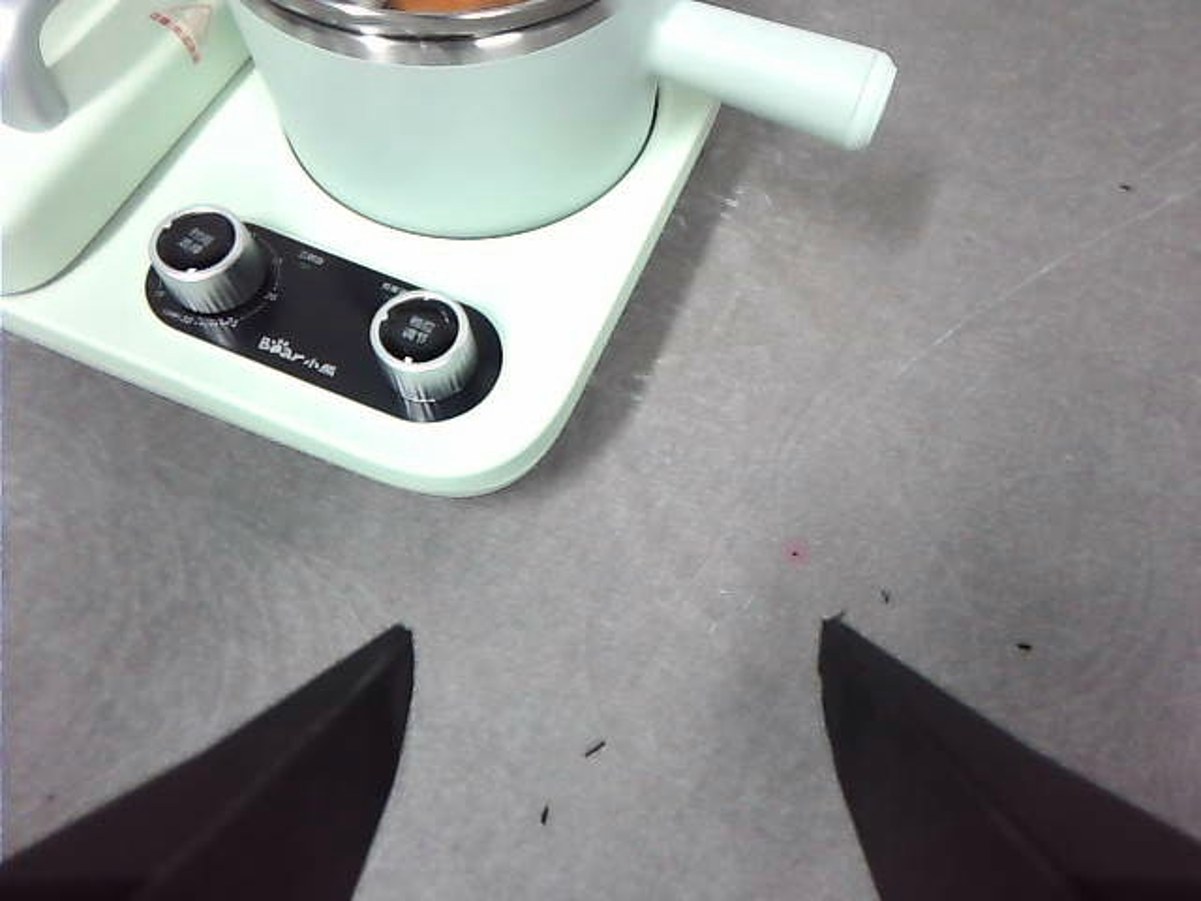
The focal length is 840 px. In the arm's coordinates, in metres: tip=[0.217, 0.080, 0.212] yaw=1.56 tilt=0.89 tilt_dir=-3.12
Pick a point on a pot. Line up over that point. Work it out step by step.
Pot: pixel (458, 134)
Where the gripper would land: (628, 814)
Error right in the image: about -0.055 m
Error up in the image: about 0.188 m
Image right, in the arm's axes = (cos(yaw), sin(yaw)) = (cos(1.56), sin(1.56)) = (0.011, 1.000)
Image up, in the arm's axes = (-sin(yaw), cos(yaw)) = (-1.000, 0.011)
Move = error right * image right + error up * image up = -0.055 * (0.011, 1.000) + 0.188 * (-1.000, 0.011) = (-0.189, -0.053) m
Goal = tip + move = (0.217, 0.080) + (-0.189, -0.053) = (0.028, 0.027) m
Distance to move = sqrt((-0.189)^2 + (-0.053)^2) = 0.196 m
Lined up before the move (within 0.02 m)? 0.196 >= 0.02, so no
